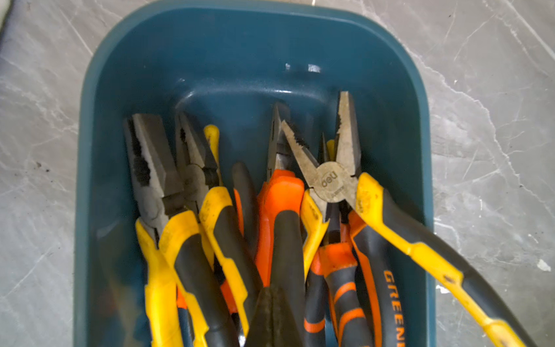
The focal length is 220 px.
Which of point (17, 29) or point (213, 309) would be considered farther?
point (17, 29)

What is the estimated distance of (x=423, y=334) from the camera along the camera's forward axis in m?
0.11

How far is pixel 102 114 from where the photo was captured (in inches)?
3.65

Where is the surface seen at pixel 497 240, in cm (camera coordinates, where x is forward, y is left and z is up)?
(20.0, -19.3, -5.6)

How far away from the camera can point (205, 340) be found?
4.04 inches

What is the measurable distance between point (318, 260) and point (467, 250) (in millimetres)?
157

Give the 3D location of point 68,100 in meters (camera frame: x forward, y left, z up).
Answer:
(0.146, 0.144, 0.047)

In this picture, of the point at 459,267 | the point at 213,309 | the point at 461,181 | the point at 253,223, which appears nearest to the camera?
the point at 459,267

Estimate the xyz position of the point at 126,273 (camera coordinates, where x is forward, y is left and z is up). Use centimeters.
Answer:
(10.9, 7.7, -4.8)

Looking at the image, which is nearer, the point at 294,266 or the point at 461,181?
the point at 294,266

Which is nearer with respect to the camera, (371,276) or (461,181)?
(371,276)

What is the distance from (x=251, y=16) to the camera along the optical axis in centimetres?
10.3

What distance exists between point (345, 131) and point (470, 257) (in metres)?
0.17

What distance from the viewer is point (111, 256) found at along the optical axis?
0.10 metres

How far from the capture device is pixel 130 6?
15.4 cm

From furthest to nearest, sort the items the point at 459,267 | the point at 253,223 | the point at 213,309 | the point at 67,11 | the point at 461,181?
1. the point at 461,181
2. the point at 67,11
3. the point at 253,223
4. the point at 213,309
5. the point at 459,267

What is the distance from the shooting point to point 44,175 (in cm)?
14.2

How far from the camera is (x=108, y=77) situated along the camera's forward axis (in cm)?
9.3

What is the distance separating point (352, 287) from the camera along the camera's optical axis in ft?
0.38

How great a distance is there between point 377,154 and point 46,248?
227 mm

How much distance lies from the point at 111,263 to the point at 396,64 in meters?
0.17

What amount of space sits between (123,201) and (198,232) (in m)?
0.04

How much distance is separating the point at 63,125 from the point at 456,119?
306mm
